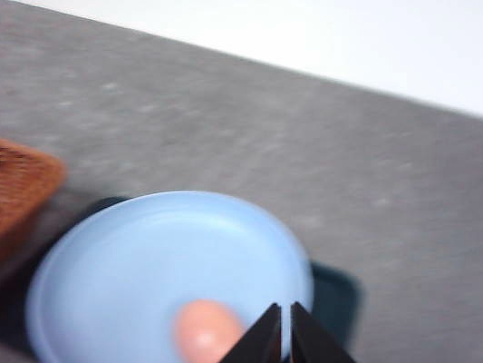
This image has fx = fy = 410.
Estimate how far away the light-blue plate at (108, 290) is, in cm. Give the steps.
Physical size ≈ 20.2 cm
Edge pixels: (36, 351), (294, 239)
Size in pixels = √((294 − 36)² + (351 − 239)²) = 281 px
Depth = focal length × physical size / size in pixels = 410 × 20.2 / 281 = 29.5 cm
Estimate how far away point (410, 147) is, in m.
0.560
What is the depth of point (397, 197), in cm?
47.5
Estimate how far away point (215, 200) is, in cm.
38.6
